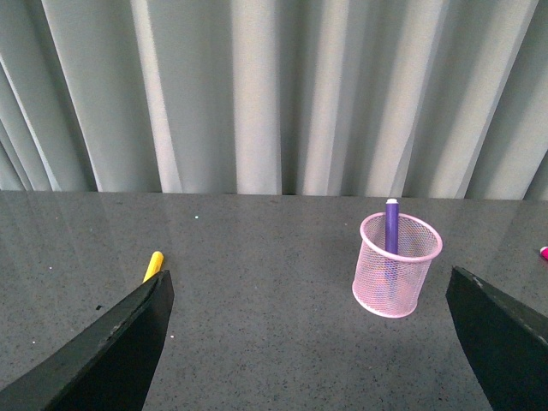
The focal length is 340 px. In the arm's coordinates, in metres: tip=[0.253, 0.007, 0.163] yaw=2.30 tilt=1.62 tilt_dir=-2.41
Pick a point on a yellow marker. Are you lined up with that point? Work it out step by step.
Yellow marker: at (157, 259)
Spot straight below the gripper: below the picture
Error right in the picture ≈ -0.164 m
Error up in the picture ≈ 0.306 m
Picture right, in the arm's axes = (cos(yaw), sin(yaw)) = (cos(2.30), sin(2.30)) = (-0.666, 0.746)
Picture up, in the arm's axes = (-sin(yaw), cos(yaw)) = (-0.746, -0.666)
Move = error right × picture right + error up × picture up = -0.164 × (-0.666, 0.746) + 0.306 × (-0.746, -0.666) = (-0.119, -0.326) m
New position = tip + move = (0.253, 0.007) + (-0.119, -0.326) = (0.134, -0.319) m
Distance to move = √((-0.119)² + (-0.326)²) = 0.347 m
Lined up (within 0.02 m)? 0.347 ≥ 0.02, so no
